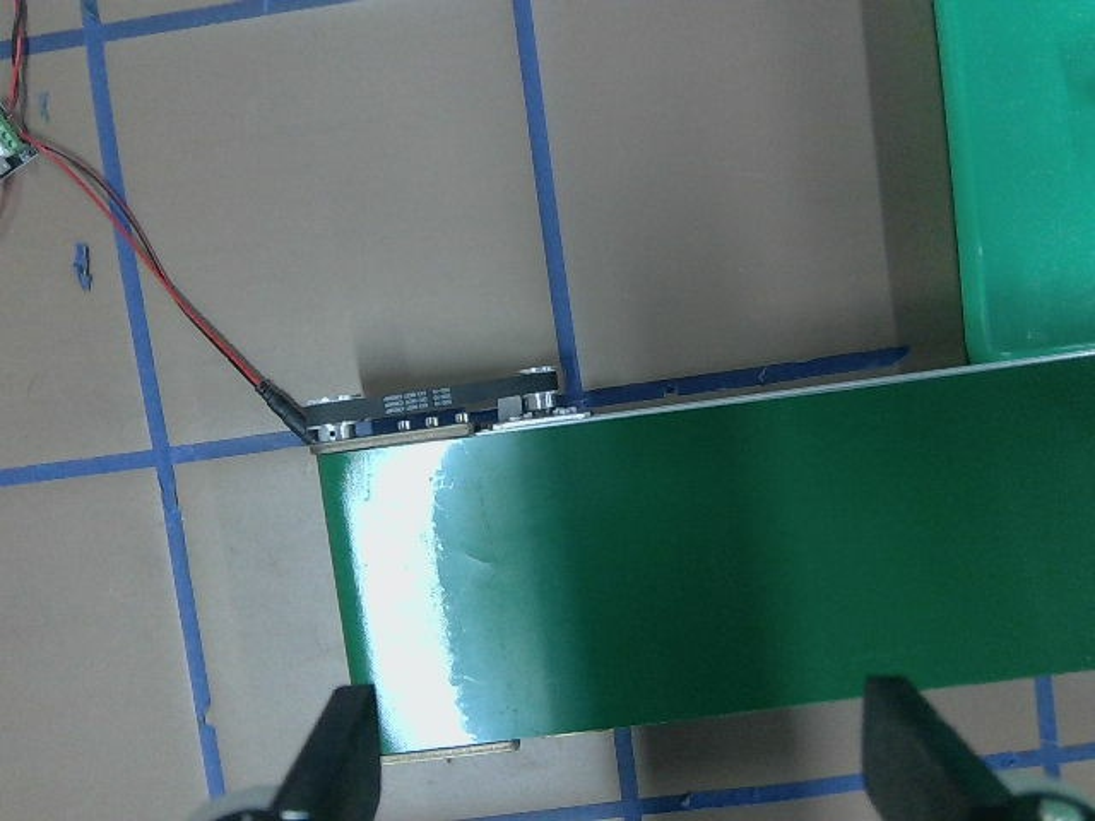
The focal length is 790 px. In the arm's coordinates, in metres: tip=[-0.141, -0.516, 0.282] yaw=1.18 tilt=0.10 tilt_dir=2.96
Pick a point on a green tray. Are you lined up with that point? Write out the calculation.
Green tray: pixel (1017, 59)
Where the gripper would land: (591, 524)
Error right in the image ≈ 0.237 m
Error up in the image ≈ 0.241 m
Image right, in the arm's axes = (cos(yaw), sin(yaw)) = (cos(1.18), sin(1.18)) = (0.381, 0.925)
Image up, in the arm's axes = (-sin(yaw), cos(yaw)) = (-0.925, 0.381)
Move = error right · image right + error up · image up = 0.237 · (0.381, 0.925) + 0.241 · (-0.925, 0.381) = (-0.133, 0.311) m
Goal = tip + move = (-0.141, -0.516) + (-0.133, 0.311) = (-0.274, -0.205) m
Length of the move = √((-0.133)² + 0.311²) = 0.338 m
Lined up (within 0.02 m)? 0.338 ≥ 0.02, so no
